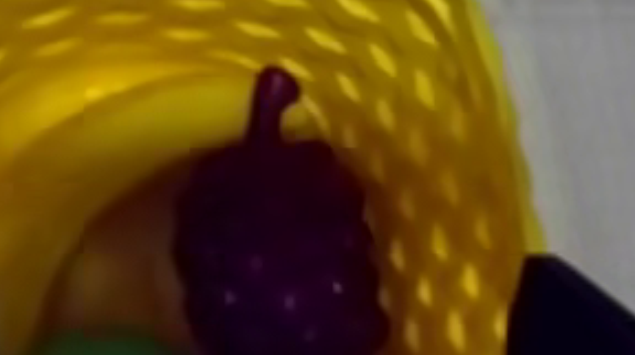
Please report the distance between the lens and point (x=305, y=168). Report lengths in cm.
25.7 cm
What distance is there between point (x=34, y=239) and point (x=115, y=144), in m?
0.039 m
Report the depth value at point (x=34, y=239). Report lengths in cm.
25.4 cm
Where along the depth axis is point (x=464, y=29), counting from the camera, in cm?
22.6 cm
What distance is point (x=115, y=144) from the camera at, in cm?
26.0 cm
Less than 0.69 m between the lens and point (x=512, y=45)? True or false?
true
